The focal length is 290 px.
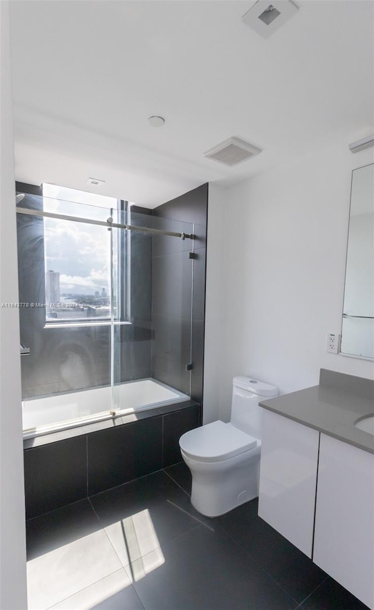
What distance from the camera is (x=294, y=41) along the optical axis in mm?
1101

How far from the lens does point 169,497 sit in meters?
2.03

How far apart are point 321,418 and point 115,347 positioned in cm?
175

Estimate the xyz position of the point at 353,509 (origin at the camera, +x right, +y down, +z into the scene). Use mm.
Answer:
(648, 796, 1126)

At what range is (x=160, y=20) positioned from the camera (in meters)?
1.03

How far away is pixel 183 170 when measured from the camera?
2256 mm

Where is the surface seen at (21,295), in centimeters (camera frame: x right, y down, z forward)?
(-116, -6, 204)

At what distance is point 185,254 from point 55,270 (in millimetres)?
1142

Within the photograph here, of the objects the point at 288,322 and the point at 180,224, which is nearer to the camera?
the point at 288,322

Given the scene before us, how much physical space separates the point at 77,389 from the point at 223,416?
52.5 inches

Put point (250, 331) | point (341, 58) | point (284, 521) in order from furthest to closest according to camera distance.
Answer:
point (250, 331)
point (284, 521)
point (341, 58)

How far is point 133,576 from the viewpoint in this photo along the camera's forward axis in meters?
1.46

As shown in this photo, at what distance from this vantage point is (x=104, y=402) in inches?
93.4

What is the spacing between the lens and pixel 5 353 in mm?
468

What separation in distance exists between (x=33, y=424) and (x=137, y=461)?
0.81m

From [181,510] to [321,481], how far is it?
1.09 metres

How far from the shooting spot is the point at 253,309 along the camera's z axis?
2367mm

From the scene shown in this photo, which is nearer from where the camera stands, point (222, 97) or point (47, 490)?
point (222, 97)

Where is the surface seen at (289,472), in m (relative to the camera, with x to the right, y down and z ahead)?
(0.49, 0.80, 1.38)

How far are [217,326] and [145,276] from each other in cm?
83

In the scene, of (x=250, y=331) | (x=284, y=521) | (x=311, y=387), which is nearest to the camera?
(x=284, y=521)

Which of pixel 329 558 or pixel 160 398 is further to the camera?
pixel 160 398

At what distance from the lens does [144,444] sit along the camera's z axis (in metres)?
2.25
